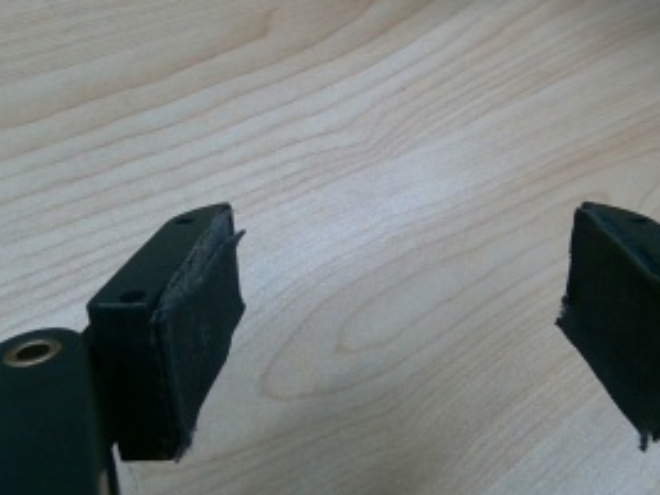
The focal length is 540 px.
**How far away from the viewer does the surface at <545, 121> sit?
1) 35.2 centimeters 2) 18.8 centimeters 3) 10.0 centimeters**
2) 18.8 centimeters

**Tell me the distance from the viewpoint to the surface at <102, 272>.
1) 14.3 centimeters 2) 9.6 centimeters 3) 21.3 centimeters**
1) 14.3 centimeters

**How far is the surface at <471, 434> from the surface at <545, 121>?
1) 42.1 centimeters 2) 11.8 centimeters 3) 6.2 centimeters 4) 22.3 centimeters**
2) 11.8 centimeters

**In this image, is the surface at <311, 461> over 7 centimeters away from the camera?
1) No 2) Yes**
2) Yes

